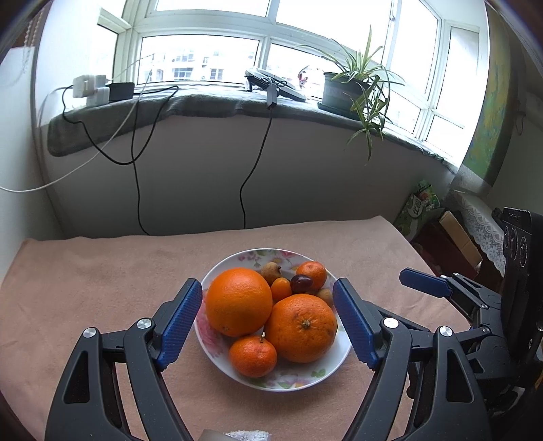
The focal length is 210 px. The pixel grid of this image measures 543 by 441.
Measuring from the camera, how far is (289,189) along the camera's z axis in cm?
49.9

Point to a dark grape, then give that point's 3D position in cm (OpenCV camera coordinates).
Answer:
(301,279), at (3.6, 5.7, 21.4)

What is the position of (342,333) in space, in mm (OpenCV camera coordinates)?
(85, 121, 201)

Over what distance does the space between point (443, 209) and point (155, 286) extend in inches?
38.32

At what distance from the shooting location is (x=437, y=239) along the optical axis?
62.8 centimetres

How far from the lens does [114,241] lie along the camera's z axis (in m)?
0.27

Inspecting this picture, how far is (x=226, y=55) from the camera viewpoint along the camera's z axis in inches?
32.88

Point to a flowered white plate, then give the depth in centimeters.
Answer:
[272, 385], 14.6 centimeters

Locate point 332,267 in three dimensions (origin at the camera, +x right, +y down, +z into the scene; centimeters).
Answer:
(10.2, 6.6, 31.3)

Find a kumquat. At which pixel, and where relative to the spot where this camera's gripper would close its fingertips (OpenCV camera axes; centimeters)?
(281, 288), offset (1.5, 3.4, 8.8)

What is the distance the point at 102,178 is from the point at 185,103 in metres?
0.23

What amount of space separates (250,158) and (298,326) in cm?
34.4

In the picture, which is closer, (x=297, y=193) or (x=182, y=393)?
(x=182, y=393)

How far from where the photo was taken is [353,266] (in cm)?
32.2

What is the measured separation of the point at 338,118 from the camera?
426 millimetres

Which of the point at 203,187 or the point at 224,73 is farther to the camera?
the point at 224,73

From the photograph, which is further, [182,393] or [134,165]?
[134,165]

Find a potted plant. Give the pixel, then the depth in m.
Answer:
[343, 92], 0.434 m

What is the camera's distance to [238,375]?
5.84 inches

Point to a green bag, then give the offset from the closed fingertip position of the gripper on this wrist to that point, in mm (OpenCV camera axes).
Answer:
(421, 204), offset (615, -121, 536)

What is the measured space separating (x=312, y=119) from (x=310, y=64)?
92.5 centimetres

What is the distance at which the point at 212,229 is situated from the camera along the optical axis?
0.49 metres
